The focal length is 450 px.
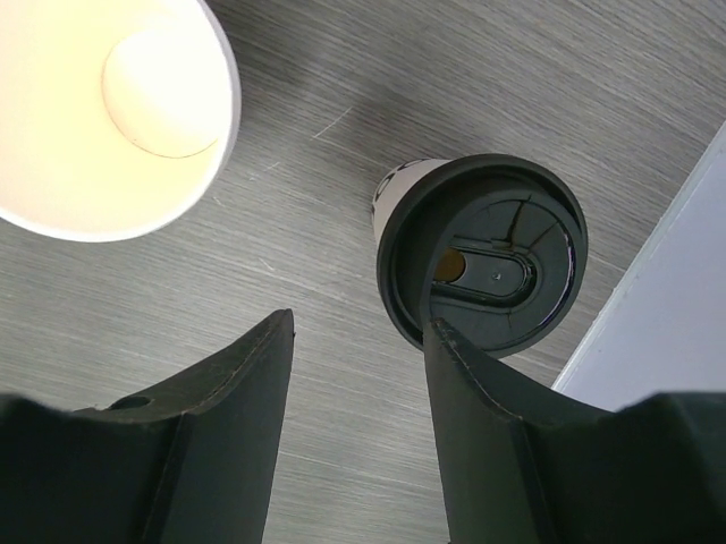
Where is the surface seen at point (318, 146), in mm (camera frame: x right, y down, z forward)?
(-27, -73, 261)

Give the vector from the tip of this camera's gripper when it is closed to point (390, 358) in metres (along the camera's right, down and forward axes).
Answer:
(0.022, 0.045, 0.171)

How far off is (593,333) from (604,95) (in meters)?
0.173

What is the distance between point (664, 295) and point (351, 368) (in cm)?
24.5

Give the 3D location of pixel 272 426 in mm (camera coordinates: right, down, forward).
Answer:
(-24, 41, 116)

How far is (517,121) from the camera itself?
27.2cm

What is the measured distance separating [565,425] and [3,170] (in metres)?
0.169

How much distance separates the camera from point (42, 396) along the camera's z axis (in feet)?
0.954

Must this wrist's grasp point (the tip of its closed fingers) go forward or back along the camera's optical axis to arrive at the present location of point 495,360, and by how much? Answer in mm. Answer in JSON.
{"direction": "back", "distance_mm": 51}

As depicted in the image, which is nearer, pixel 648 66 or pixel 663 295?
pixel 648 66

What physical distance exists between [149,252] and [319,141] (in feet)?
0.403

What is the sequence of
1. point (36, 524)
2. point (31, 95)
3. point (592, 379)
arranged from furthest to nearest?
point (592, 379), point (31, 95), point (36, 524)

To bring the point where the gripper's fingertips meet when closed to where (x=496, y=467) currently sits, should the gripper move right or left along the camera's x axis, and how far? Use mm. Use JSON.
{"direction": "right", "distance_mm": 23}

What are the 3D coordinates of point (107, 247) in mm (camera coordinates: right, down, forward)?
(-154, -14, 263)

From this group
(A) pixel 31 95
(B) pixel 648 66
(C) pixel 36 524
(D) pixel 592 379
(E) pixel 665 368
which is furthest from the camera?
(D) pixel 592 379

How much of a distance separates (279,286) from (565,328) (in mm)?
214

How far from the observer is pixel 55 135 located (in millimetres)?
164

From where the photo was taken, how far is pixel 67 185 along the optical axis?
0.153 m

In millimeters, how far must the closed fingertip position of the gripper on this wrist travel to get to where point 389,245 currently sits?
39

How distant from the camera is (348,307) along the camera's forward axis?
0.301 metres

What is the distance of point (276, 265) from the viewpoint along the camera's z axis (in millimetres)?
283

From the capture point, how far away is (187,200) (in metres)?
0.138

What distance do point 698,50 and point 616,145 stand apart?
0.071 metres

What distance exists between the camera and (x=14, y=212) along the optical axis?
0.132 metres

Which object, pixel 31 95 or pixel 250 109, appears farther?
pixel 250 109

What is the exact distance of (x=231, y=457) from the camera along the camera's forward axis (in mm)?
82

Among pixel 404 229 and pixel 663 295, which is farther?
pixel 663 295
